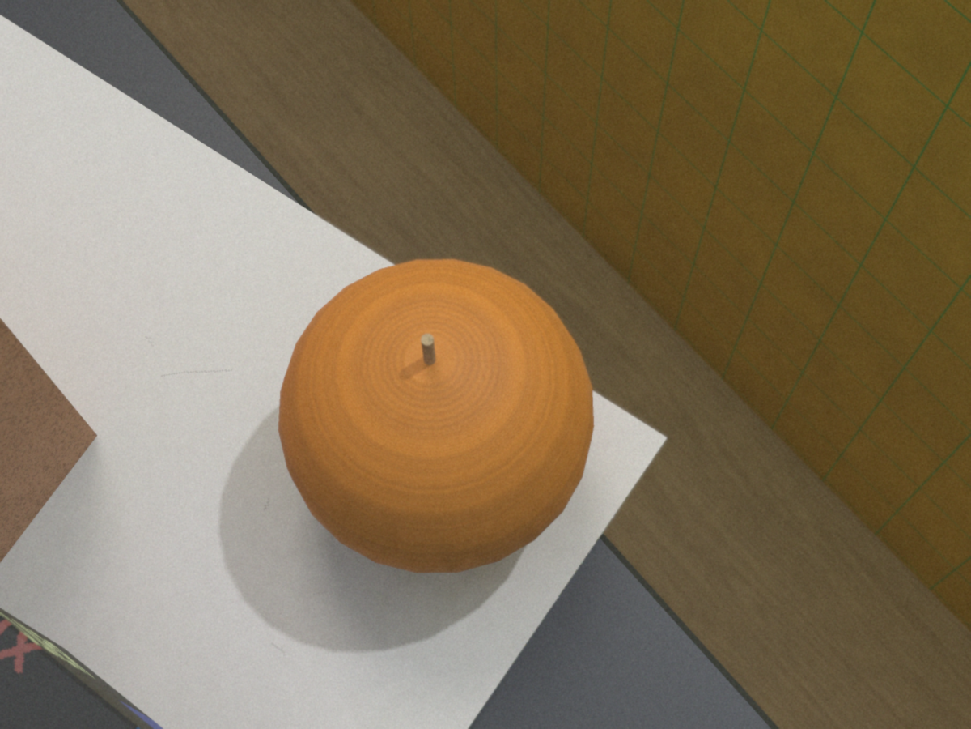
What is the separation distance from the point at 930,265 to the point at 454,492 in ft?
1.756

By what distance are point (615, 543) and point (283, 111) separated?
47.6 cm

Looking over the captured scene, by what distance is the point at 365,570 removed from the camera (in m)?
0.322

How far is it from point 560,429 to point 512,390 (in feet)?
0.047

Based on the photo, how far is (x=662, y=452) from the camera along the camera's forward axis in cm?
105.4

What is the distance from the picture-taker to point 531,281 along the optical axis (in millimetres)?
1112

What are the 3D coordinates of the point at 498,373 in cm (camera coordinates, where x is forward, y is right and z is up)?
(27.3, 0.3, -0.2)

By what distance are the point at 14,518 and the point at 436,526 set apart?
4.35 inches

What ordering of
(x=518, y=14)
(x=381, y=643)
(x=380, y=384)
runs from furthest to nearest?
(x=518, y=14) > (x=381, y=643) > (x=380, y=384)

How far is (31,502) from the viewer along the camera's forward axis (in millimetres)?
322

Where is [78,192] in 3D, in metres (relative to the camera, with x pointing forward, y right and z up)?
(0.362, -0.110, 0.046)

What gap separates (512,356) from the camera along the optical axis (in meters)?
0.276

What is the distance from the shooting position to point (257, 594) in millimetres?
320

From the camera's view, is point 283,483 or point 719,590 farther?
point 719,590

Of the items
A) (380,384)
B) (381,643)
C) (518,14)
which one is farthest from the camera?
(518,14)

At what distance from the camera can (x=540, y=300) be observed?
0.972 feet

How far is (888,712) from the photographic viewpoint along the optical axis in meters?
0.976

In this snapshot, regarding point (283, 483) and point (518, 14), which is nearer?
point (283, 483)

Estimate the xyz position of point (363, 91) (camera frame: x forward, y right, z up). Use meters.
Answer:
(1.185, -0.107, 0.240)

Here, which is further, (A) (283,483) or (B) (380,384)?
(A) (283,483)

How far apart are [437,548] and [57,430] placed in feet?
0.327

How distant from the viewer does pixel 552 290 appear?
1109 mm

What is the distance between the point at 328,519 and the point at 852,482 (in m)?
0.778
